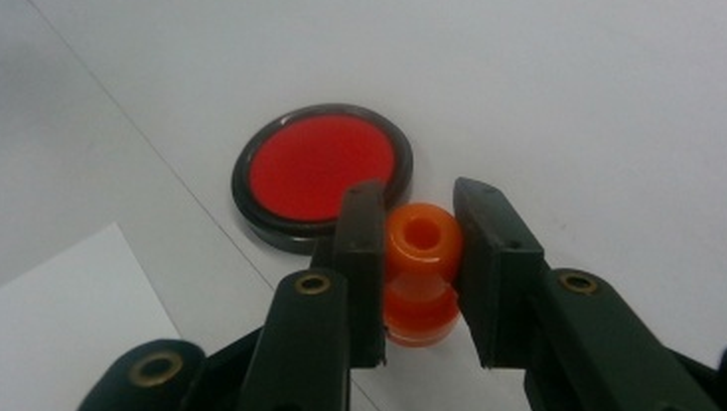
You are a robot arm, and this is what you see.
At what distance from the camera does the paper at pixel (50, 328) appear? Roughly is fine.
around 0.15 m
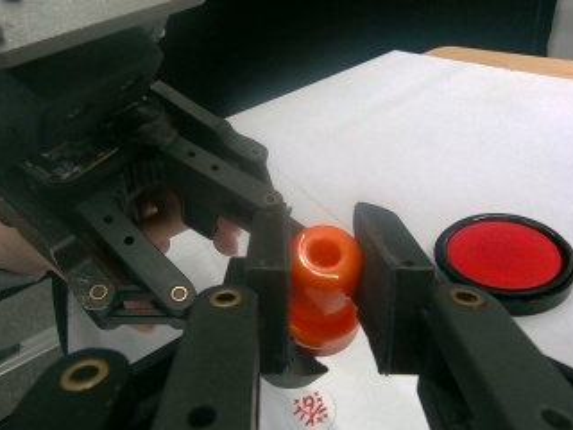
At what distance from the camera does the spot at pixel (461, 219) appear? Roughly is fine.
around 0.26 m
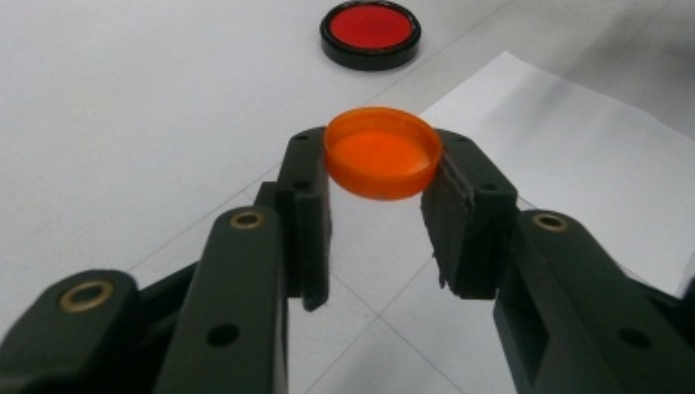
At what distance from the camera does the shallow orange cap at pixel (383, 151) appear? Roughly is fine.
around 0.11 m
